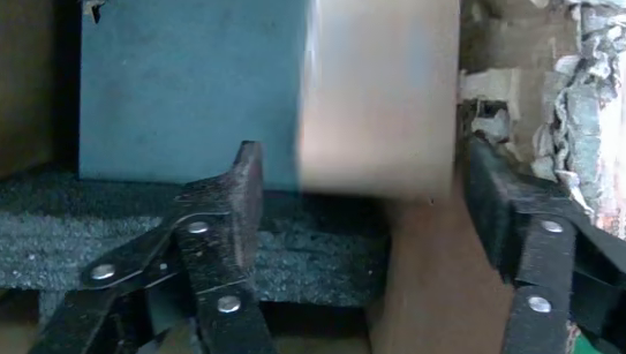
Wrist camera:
Say the depth of the dark block near [188, 51]. In centimeters, please.

37.4

Say the depth of the spot at [82, 309]. In centimeters, please.

9.5

Say the depth of the spot at [130, 202]. In centimeters, please.

33.5

Say the depth of the spot at [128, 235]. In centimeters, please.

29.7

Say the depth of the spot at [129, 319]. In centimeters, please.

10.2

Say the depth of the spot at [213, 310]. In centimeters, please.

9.2

